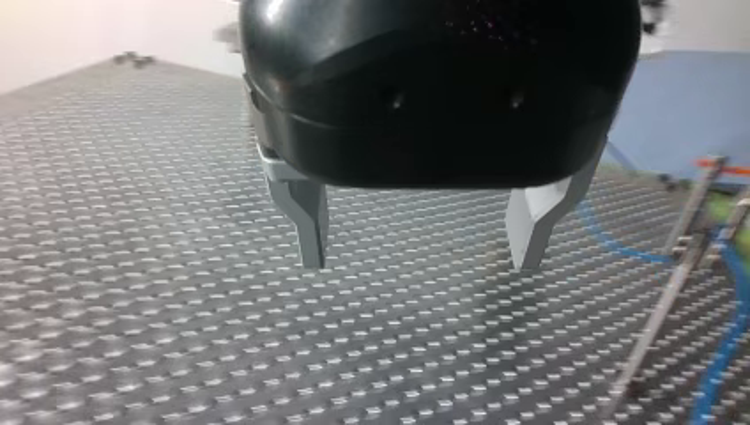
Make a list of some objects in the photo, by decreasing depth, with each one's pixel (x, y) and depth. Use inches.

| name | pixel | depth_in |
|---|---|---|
| blue hose | [584, 211] | 23.4 |
| metal stand | [687, 266] | 12.1 |

